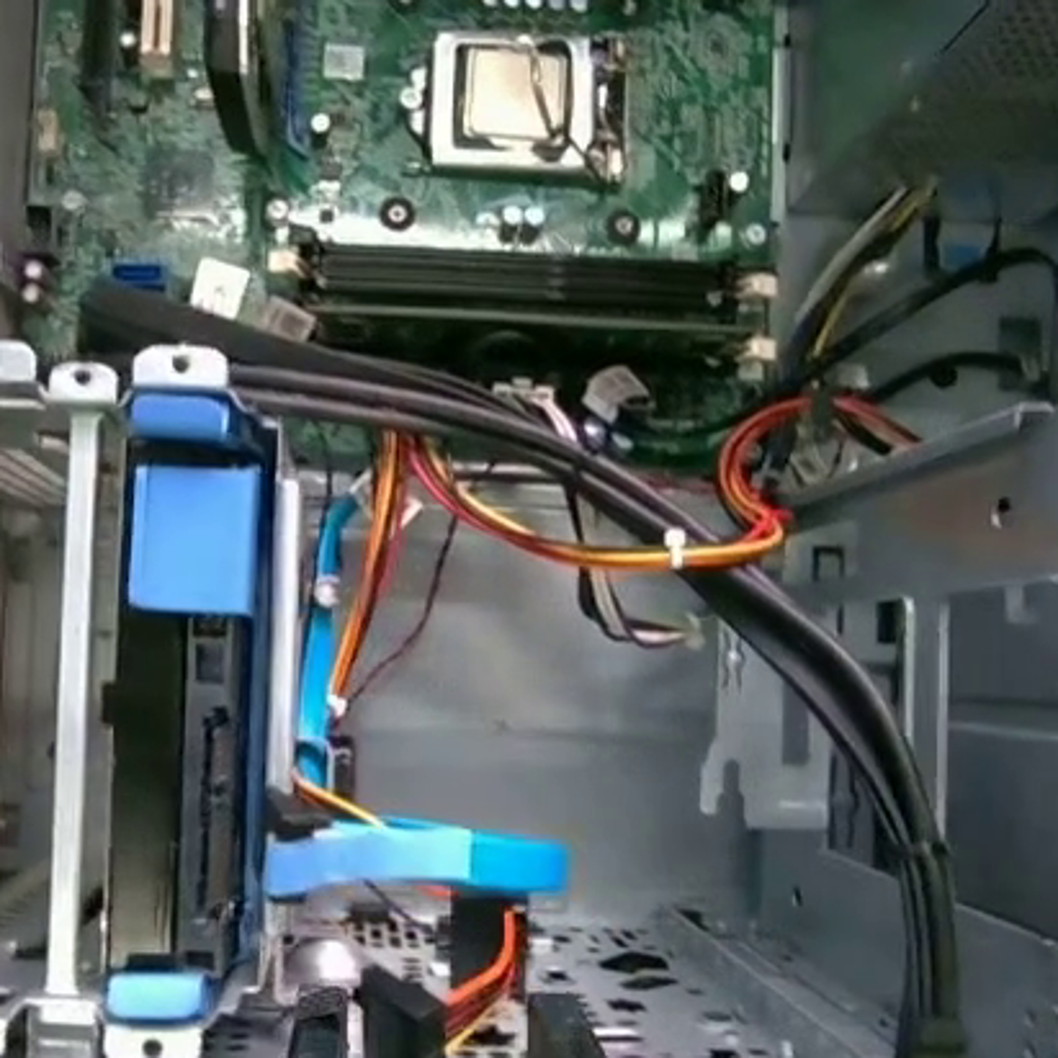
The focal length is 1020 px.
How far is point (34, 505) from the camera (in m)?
0.327
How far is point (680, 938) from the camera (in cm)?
31.1
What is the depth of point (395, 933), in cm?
31.0
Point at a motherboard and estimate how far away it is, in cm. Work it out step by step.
Location: (487, 191)
Edges: (29, 213), (773, 213)
Apparent size = 773 - 29 = 744 px
Actual size ~ 24.2 cm
Depth = focal length * actual size / apparent size = 1020 * 24.2 / 744 = 33.2 cm
